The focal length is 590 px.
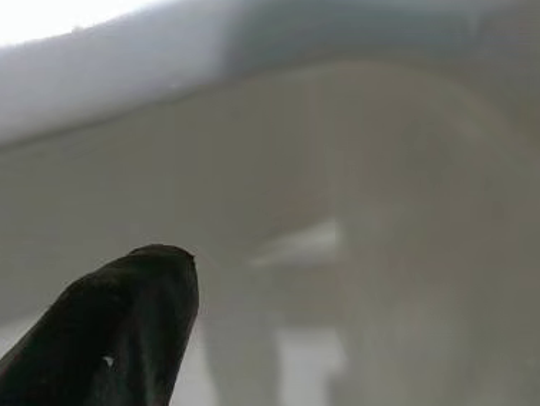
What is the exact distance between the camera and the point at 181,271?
94 millimetres

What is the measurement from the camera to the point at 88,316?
7.3 centimetres

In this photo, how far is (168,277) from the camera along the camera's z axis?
8.8 centimetres

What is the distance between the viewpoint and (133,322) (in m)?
0.075

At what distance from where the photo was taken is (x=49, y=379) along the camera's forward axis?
2.52 inches

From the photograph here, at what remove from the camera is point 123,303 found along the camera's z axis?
76mm

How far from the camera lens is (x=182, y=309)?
0.092 meters
